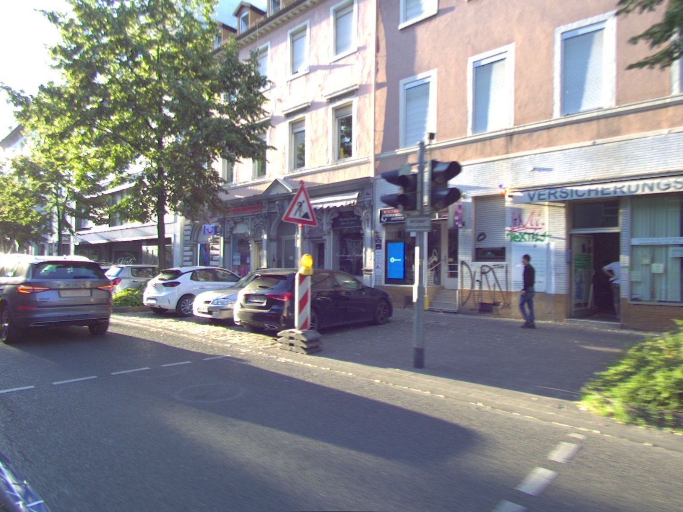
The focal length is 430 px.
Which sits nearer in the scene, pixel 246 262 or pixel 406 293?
pixel 406 293

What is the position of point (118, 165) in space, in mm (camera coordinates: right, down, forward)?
(-7097, -2801, 13497)

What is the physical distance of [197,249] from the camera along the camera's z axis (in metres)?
23.6

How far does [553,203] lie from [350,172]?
7168 mm

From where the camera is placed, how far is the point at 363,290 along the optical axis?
32.9ft

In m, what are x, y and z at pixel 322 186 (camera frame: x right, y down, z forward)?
(-0.74, -2.59, 16.37)

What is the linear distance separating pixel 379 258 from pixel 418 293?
1.95 meters

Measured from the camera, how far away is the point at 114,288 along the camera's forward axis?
8042mm

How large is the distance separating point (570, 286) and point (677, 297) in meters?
2.14

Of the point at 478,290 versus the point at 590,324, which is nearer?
the point at 590,324

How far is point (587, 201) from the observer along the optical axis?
10.8m

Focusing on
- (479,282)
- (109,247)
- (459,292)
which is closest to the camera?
(479,282)

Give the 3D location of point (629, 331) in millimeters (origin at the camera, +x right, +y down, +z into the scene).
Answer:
(6497, 1667, 9691)

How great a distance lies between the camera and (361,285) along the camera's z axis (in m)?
10.1

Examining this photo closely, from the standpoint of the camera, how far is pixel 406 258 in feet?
47.0

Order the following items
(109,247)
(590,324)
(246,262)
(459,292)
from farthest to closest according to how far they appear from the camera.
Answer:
(109,247)
(246,262)
(459,292)
(590,324)

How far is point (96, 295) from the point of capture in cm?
783

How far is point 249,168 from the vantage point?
2002 cm

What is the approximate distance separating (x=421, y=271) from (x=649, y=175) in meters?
6.42

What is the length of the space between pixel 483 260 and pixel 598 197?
132 inches

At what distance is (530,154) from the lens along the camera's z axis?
37.9ft

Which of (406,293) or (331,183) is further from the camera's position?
(331,183)

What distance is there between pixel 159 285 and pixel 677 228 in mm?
13136
